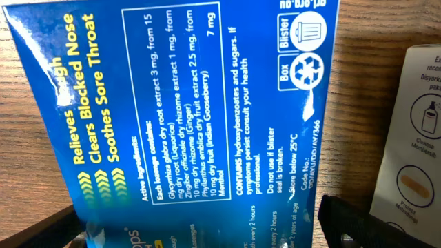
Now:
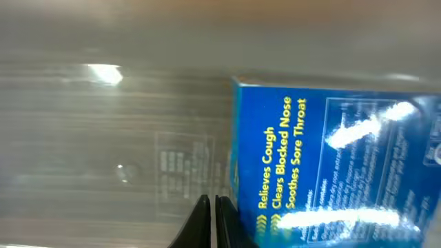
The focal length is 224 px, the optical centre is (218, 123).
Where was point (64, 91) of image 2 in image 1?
out of view
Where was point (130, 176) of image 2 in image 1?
out of view
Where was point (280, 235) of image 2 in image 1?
moved
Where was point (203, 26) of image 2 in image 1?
out of view
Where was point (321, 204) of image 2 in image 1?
moved
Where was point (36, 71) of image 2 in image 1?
out of view
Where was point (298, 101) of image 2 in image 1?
moved
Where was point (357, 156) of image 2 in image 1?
moved
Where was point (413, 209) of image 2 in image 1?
moved
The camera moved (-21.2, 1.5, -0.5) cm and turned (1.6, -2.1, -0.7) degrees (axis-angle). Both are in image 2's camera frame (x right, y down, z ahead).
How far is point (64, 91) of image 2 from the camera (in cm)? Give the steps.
In image 1: out of view, so can't triangulate
Depth by eye ≈ 10.9 cm
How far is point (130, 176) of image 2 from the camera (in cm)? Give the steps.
In image 1: out of view, so can't triangulate
Depth by eye ≈ 12.0 cm
